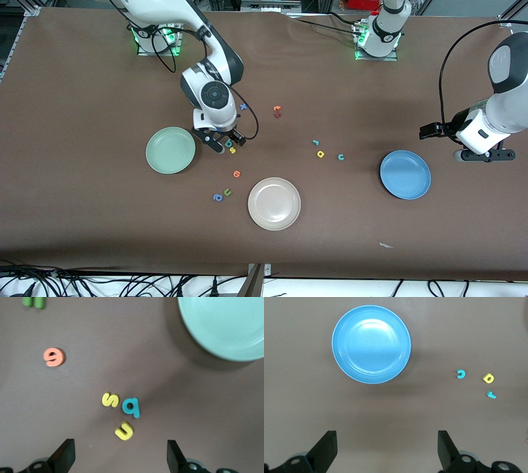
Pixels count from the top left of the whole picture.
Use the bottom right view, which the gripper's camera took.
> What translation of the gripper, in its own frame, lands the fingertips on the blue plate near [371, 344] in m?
Left: 0.061 m; up: 0.102 m; forward: 0.298 m.
